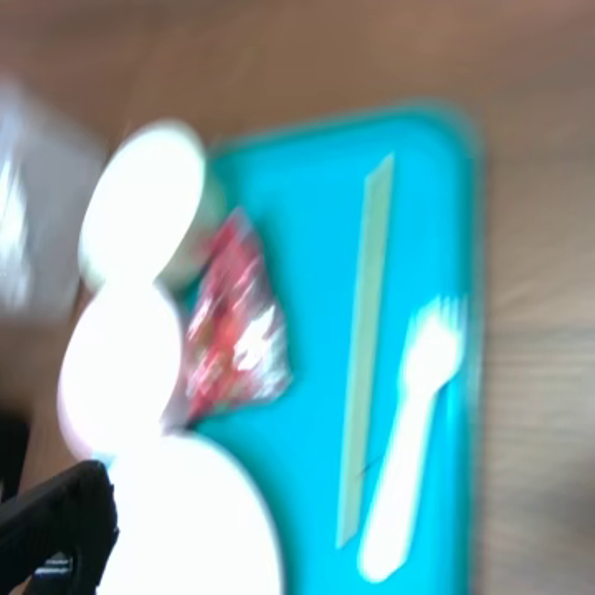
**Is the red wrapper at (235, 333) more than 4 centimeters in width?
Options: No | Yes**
Yes

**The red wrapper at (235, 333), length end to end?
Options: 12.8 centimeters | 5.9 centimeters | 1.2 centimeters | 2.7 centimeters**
12.8 centimeters

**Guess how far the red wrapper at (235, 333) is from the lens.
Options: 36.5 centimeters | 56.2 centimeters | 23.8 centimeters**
36.5 centimeters

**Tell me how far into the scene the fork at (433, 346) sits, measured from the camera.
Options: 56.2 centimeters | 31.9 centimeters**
31.9 centimeters

